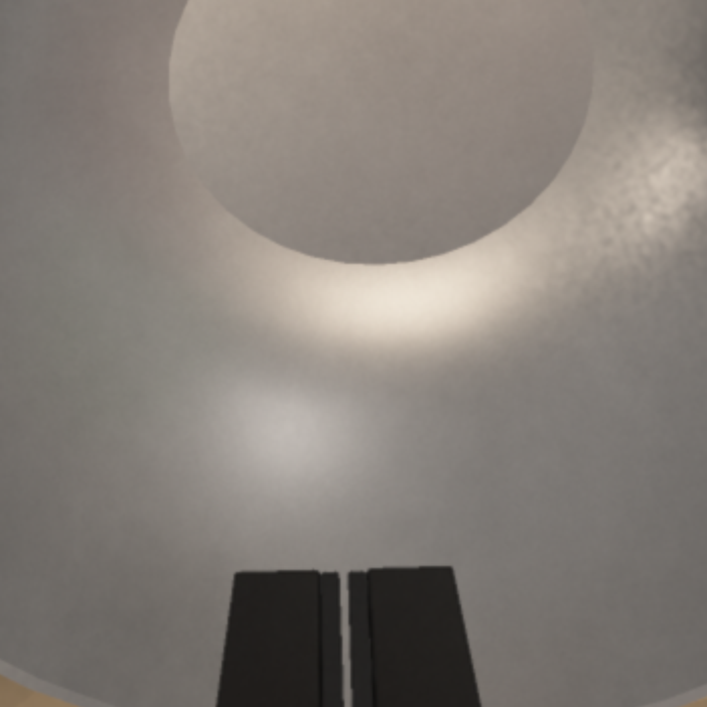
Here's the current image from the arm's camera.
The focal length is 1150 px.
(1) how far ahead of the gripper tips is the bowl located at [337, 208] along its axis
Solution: 3.5 inches
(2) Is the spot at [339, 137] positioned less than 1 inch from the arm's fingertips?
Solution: No
